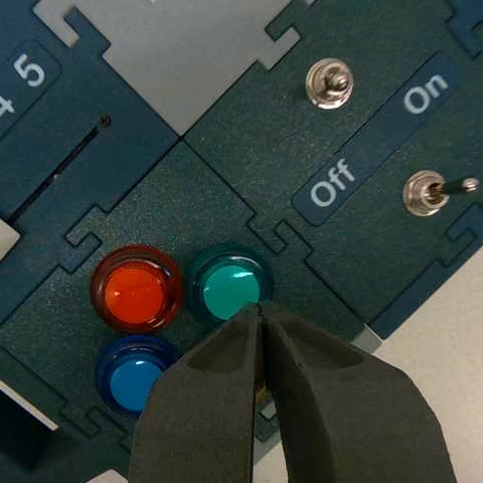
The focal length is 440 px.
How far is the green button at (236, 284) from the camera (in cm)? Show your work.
Actual span ≈ 2.0 cm
Endpoints: (205, 303), (253, 274)
Apparent span = √((253 - 205)² + (303 - 274)²) = 56 px
Distance = focal length × actual span / apparent span = 440 × 2.0 / 56 = 15.7 cm
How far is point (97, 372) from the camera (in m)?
0.16
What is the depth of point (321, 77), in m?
0.15
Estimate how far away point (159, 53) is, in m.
0.14
